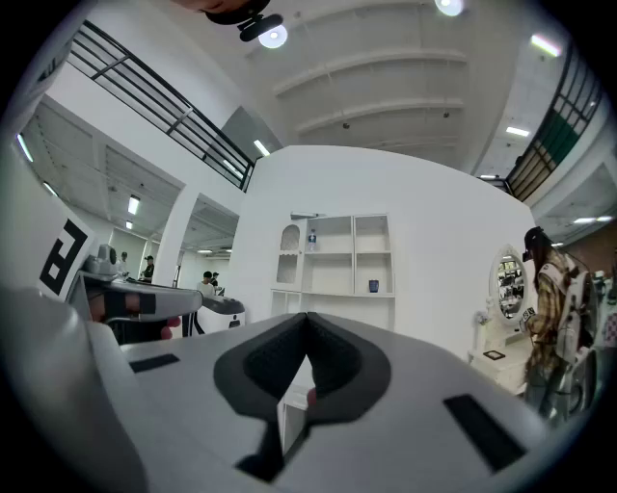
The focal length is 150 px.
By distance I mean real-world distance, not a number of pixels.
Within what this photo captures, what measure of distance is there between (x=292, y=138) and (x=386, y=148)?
2864 mm

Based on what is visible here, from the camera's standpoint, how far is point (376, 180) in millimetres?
1430

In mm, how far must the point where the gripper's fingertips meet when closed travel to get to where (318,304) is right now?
1307

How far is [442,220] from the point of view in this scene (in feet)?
3.442

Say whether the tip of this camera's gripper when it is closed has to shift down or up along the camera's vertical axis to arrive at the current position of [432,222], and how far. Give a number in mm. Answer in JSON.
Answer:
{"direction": "up", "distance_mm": 253}

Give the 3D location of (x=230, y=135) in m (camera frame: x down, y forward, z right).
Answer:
(-3.126, 3.273, -2.227)

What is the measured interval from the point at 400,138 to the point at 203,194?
509.9 cm

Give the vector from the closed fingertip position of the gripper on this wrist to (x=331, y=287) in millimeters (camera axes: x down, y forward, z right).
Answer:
(331, 1172, 204)

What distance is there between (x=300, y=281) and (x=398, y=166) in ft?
5.329

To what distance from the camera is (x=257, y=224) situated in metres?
1.958

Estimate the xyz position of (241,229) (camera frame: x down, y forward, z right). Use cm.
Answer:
(-23.4, 210.5, -103.5)

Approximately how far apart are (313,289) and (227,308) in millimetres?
877

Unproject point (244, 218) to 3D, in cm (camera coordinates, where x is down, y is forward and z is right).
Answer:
(-42.2, 215.8, -101.7)

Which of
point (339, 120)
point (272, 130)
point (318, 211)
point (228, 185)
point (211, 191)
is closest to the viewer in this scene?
point (318, 211)

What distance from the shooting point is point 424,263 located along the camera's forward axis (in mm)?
1027

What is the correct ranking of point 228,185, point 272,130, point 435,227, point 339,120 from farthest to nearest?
point 339,120 → point 272,130 → point 228,185 → point 435,227

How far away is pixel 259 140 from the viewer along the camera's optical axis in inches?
139.67

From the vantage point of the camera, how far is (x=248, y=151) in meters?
3.859

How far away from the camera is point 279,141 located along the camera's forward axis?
355.6 centimetres

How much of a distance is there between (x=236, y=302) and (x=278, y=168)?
2048 mm

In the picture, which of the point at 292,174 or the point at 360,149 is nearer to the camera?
the point at 360,149

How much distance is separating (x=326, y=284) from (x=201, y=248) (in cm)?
573.0

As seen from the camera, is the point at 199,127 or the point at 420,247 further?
the point at 199,127

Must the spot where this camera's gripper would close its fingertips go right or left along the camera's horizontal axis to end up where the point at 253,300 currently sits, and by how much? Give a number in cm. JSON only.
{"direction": "left", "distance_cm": 66.1}

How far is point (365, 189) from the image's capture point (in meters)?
1.448

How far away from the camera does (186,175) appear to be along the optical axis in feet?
4.756

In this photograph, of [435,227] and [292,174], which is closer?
[435,227]
